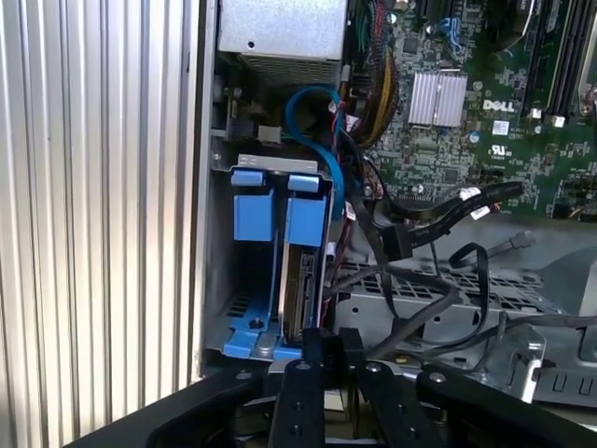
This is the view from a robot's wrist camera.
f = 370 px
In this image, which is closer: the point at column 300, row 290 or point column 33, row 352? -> The point at column 300, row 290
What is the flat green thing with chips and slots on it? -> A computer motherboard
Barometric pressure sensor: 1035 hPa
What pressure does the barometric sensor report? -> 1035 hPa
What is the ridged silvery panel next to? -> It is next to the open computer case.
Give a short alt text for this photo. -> Robot gripper over an open desktop computer
